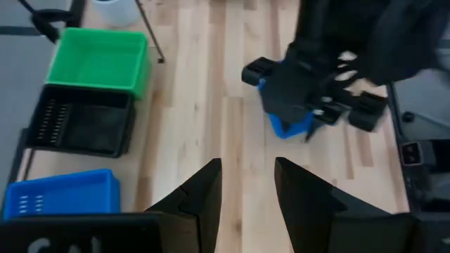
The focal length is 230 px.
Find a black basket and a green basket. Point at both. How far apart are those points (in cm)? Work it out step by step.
Black basket: at (83, 117), depth ≈ 44.7 cm
Green basket: at (100, 62), depth ≈ 46.3 cm
Difference across the image ≈ 11.6 cm
Depth difference = 46.3 - 44.7 = 1.6 cm
Straight-line distance = sqrt(difference across the image^2 + depth difference^2) = sqrt(11.6^2 + 1.6^2) = 11.7 cm
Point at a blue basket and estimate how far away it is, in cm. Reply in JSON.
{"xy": [83, 192], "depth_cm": 40.5}
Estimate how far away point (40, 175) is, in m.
0.412
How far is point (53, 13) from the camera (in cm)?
53.3
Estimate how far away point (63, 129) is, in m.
0.433
